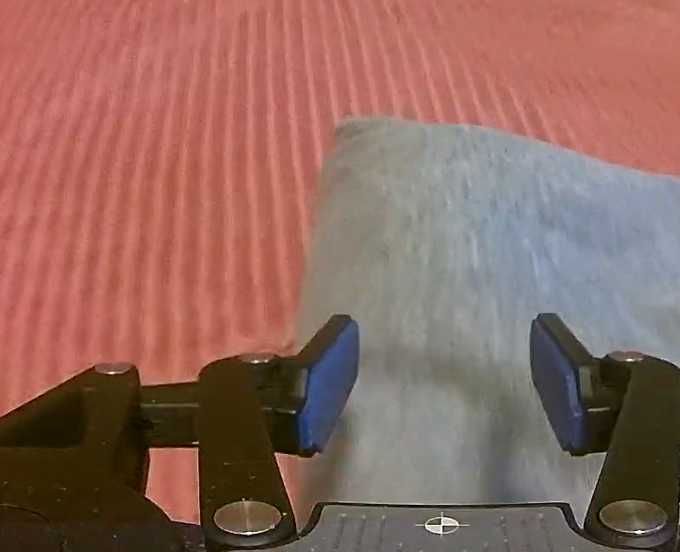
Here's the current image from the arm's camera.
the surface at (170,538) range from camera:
0.064 m.
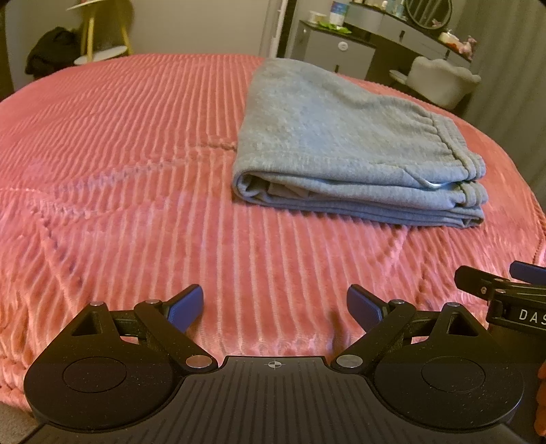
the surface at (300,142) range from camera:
0.219 m.
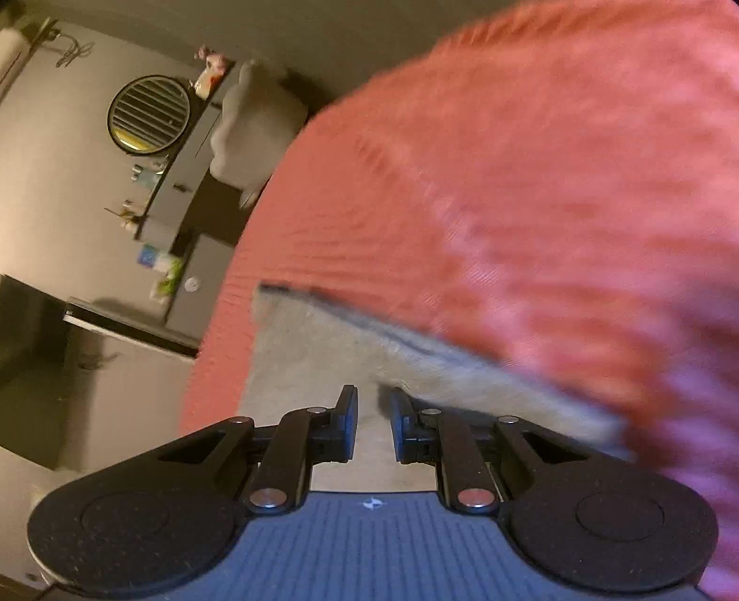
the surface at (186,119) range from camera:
1.398 m.
